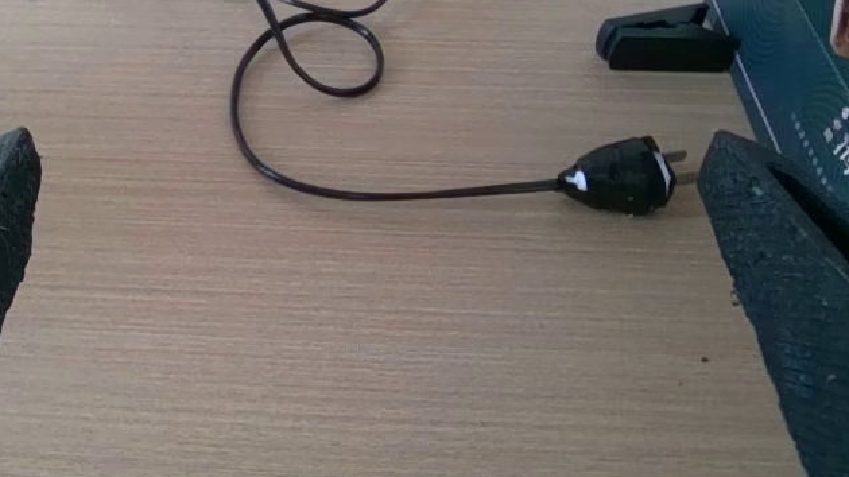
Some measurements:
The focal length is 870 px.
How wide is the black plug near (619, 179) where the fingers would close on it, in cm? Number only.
4.0
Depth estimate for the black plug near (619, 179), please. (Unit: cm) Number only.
34.6
